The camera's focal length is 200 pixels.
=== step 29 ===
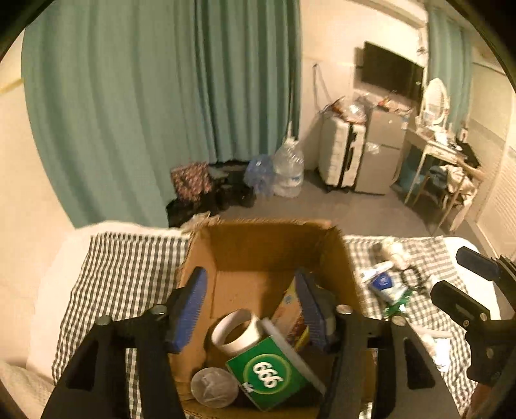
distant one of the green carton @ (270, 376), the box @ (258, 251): the box
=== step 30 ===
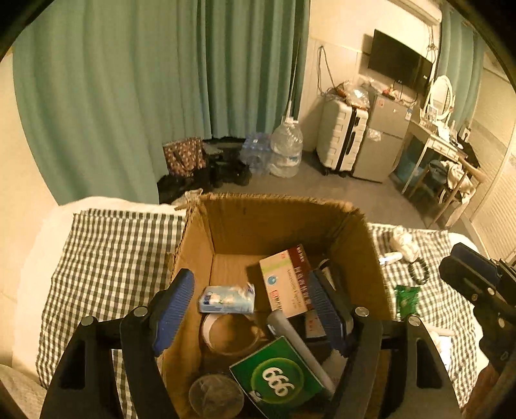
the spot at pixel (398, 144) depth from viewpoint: 1.195 m
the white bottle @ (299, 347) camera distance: 0.181 m
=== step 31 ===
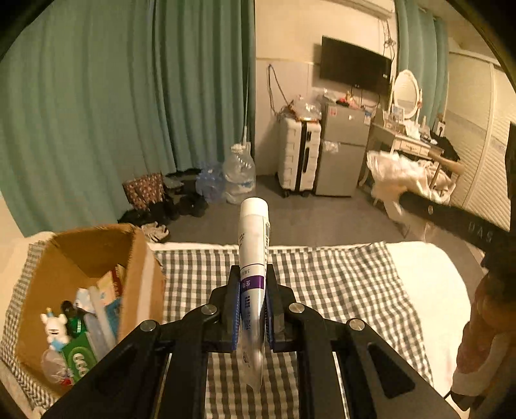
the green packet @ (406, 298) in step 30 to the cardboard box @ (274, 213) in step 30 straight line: 0.310 m
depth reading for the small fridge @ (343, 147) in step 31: 1.325 m
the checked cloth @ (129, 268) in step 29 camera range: 0.373 m
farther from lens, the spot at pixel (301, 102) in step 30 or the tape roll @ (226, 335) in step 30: the spot at pixel (301, 102) in step 30
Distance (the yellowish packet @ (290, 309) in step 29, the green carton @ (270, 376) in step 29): 0.108 m
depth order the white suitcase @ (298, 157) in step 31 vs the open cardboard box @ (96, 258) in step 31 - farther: the white suitcase
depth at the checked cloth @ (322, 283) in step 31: 0.350 m
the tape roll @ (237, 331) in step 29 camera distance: 0.293 m
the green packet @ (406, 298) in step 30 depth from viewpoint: 0.268 m
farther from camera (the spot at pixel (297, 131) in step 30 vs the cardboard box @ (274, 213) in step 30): the spot at pixel (297, 131) in step 30
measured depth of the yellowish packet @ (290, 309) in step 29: 0.270 m
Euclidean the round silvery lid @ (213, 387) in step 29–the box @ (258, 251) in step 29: 0.224 m
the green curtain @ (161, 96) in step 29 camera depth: 0.954 m
